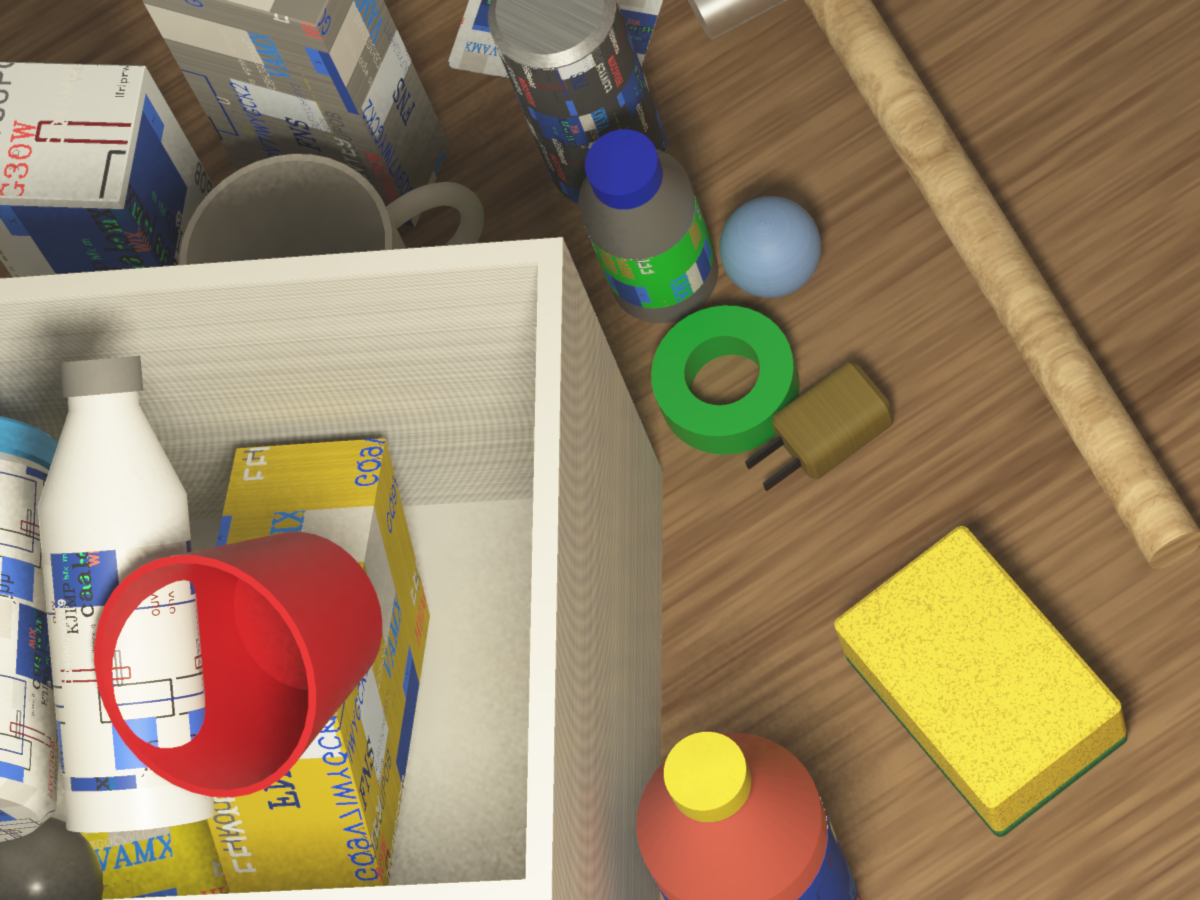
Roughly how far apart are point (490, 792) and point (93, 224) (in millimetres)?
286

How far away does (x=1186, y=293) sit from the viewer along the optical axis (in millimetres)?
1805

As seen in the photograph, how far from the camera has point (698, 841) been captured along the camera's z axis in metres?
1.584

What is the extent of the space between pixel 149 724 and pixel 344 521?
15.7 cm

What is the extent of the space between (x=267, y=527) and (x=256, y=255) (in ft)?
0.604

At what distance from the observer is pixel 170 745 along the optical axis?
1587mm

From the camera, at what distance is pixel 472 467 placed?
5.875 feet

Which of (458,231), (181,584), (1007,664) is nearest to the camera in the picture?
(181,584)

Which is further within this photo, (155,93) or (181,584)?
(155,93)

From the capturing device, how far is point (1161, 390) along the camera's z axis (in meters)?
1.789

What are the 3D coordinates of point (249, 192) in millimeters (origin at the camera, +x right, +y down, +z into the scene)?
(-147, -108, 1817)

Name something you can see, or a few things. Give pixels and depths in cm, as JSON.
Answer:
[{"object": "charger", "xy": [827, 424], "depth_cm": 178.5}]

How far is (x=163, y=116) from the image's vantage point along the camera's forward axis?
71.66 inches

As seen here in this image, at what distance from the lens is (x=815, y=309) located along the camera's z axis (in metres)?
1.834

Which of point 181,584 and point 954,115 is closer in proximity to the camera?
point 181,584

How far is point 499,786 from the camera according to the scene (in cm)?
176.9

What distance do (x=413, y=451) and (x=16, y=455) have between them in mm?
175

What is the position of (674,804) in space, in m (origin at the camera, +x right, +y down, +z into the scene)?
(0.027, 0.130, 1.587)
